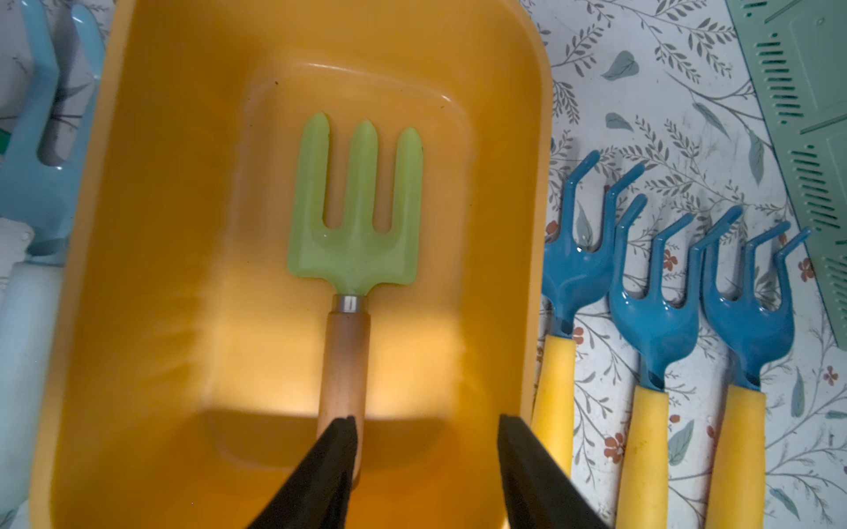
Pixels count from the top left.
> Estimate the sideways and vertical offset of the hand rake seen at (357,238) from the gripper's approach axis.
3.6 cm left and 2.5 cm up
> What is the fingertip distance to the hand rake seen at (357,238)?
~10.2 cm
